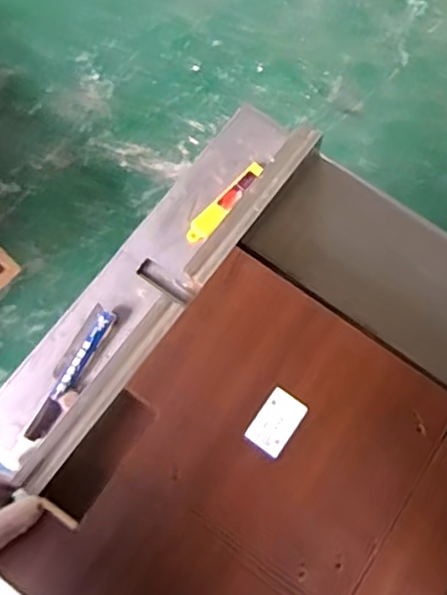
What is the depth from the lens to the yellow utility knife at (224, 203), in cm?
78.4
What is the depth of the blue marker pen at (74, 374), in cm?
68.9
